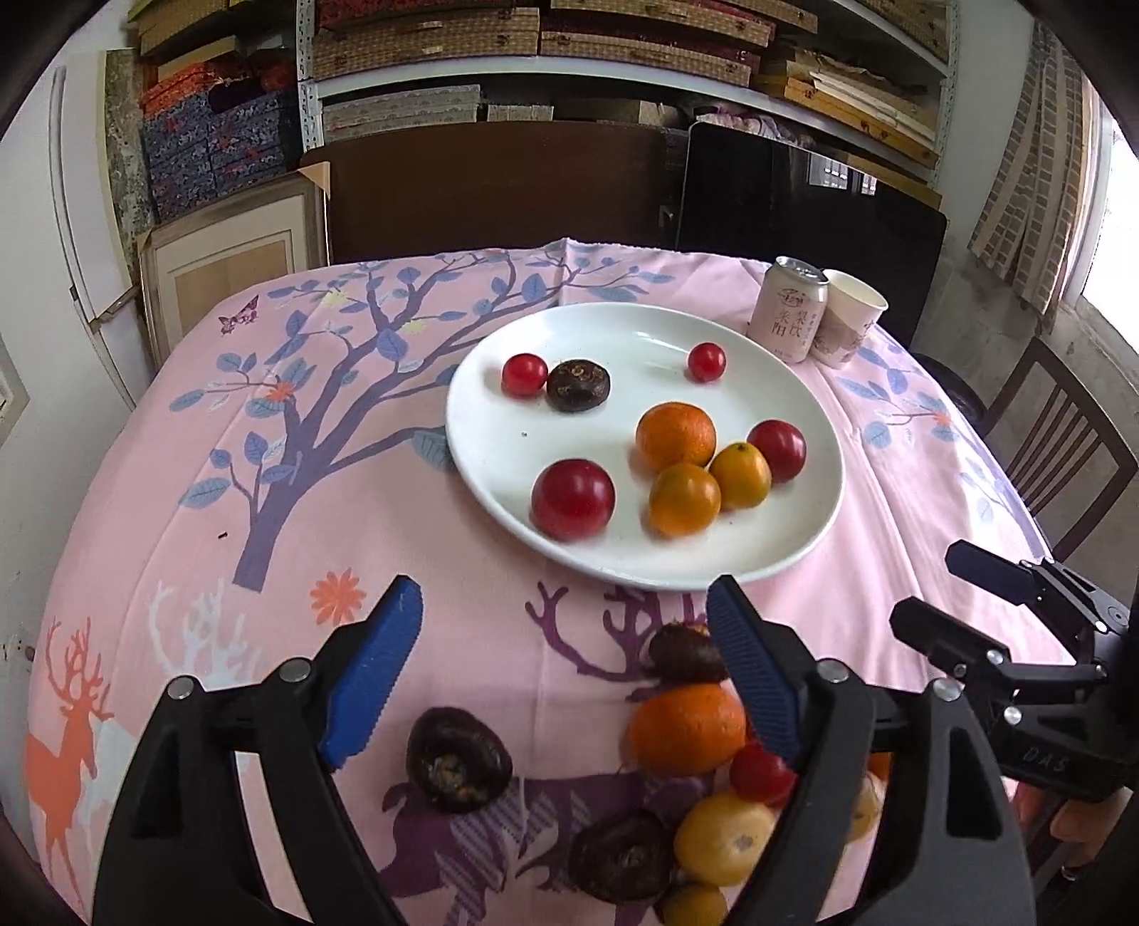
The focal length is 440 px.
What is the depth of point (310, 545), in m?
0.213
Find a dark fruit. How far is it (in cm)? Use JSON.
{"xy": [456, 760], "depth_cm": 13.7}
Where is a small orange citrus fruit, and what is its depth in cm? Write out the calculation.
Location: (674, 432)
Edges: (635, 440), (715, 431)
Apparent size = sqrt((715 - 635)**2 + (440 - 431)**2) = 81 px
Real size ~ 4.5 cm
Depth = focal length * real size / apparent size = 440 * 4.5 / 81 = 24.4 cm
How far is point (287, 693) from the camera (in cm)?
6.3
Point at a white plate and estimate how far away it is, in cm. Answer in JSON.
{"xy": [504, 441], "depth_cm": 26.4}
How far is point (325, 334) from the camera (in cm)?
34.9
